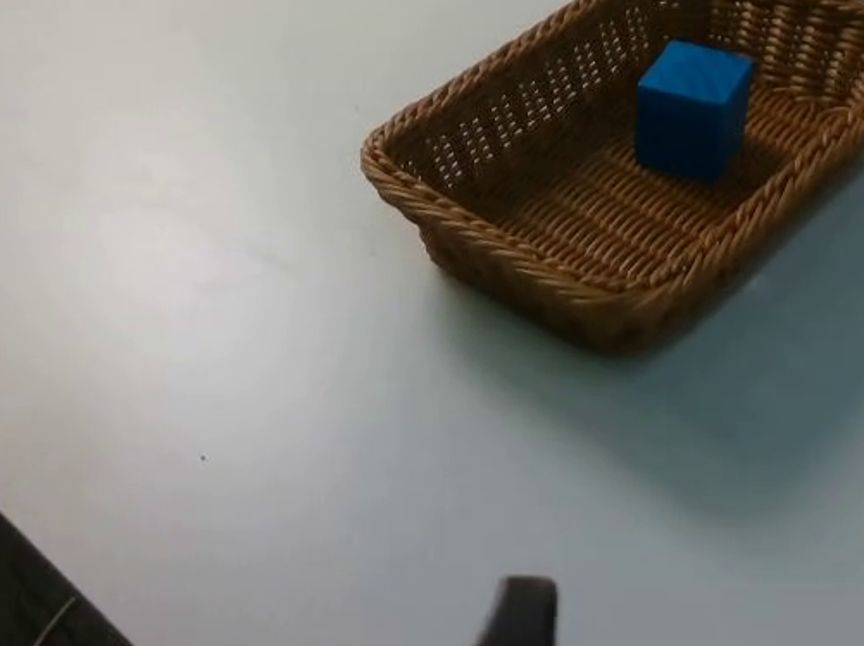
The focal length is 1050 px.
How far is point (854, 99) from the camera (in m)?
0.636
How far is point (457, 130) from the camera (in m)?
0.580
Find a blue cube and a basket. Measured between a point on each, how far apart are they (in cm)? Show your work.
Blue cube: pixel (694, 92), depth ~ 56.9 cm
Basket: pixel (521, 185), depth ~ 61.0 cm
Offset across the image ~ 10.2 cm
Depth offset = 61.0 - 56.9 = 4.1 cm
Distance = sqrt(offset across the image**2 + depth offset**2) = sqrt(10.2**2 + 4.1**2) = 11.0 cm
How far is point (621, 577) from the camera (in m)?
0.439
